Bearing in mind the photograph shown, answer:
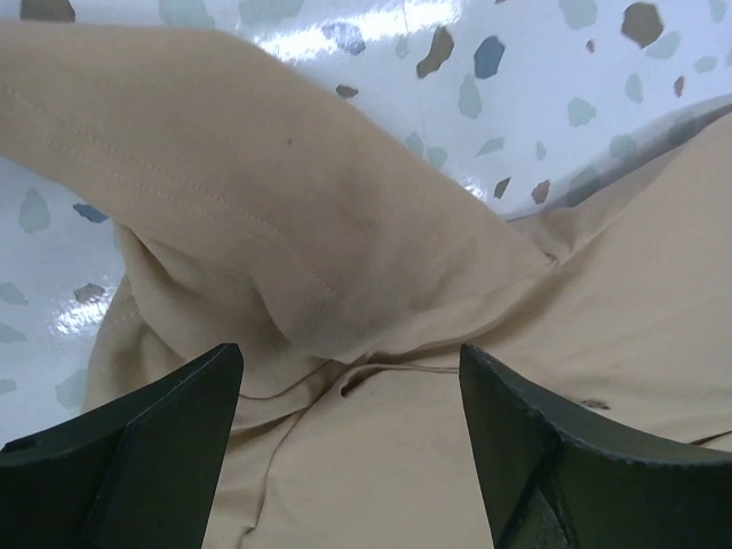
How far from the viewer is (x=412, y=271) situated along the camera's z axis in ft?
0.61

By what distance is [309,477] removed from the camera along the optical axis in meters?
0.22

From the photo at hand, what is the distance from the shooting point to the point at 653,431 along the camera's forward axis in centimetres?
28.7

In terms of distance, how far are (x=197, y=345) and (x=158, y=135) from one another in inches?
3.14

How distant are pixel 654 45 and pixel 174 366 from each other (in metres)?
0.24

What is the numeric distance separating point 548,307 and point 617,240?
0.05 meters

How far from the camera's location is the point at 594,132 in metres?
0.20

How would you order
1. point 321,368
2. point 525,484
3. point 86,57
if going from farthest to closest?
point 321,368, point 86,57, point 525,484

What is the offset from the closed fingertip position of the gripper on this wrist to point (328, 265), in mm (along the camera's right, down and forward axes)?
(-10, -29, 32)

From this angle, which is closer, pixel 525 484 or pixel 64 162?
pixel 525 484

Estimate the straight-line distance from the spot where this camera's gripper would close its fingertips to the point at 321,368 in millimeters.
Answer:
56

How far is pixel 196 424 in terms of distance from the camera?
4.26 inches

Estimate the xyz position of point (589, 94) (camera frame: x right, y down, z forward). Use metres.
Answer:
(0.092, -0.078, 0.188)

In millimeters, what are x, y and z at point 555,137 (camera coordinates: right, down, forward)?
(79, -61, 192)

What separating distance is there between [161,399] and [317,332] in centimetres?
9.7

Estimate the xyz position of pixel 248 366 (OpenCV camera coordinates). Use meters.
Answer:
(-0.052, 0.037, 0.187)

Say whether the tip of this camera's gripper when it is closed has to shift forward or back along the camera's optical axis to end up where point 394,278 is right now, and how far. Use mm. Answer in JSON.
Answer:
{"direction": "forward", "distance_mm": 39}

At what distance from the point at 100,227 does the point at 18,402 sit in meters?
0.08

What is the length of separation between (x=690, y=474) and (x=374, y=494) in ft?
0.70

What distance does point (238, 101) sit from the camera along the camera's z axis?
5.92 inches

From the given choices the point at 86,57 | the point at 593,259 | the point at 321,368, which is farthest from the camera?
the point at 593,259

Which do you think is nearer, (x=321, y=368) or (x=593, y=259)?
(x=321, y=368)

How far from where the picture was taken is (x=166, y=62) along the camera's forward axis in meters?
0.14

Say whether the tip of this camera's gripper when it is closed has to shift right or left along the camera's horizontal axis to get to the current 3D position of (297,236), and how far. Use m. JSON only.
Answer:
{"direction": "left", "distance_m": 0.021}

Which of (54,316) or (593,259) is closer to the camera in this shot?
(54,316)

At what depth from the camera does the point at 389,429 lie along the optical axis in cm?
22.0

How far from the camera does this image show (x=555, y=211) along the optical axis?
20.2cm
